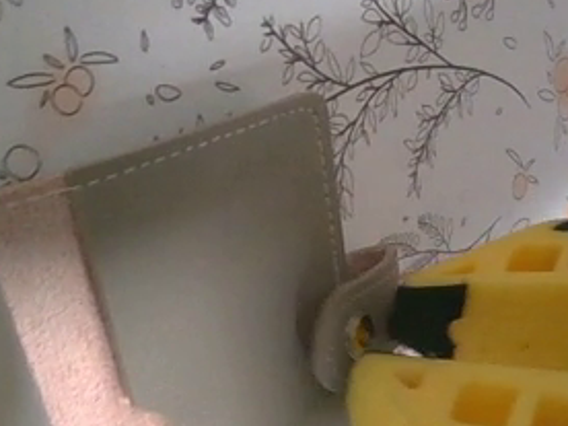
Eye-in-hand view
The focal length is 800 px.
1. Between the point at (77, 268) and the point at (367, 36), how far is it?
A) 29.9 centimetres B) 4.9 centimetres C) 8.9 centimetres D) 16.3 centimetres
C) 8.9 centimetres
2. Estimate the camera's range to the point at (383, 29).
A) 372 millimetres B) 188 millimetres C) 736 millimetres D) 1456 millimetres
B) 188 millimetres
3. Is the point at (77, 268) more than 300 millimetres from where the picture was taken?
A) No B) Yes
A) No
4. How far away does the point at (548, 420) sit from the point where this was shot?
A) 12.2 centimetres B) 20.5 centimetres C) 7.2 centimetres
A) 12.2 centimetres
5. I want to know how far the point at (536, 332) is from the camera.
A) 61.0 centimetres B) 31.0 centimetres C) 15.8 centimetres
C) 15.8 centimetres
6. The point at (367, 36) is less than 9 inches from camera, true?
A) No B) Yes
B) Yes
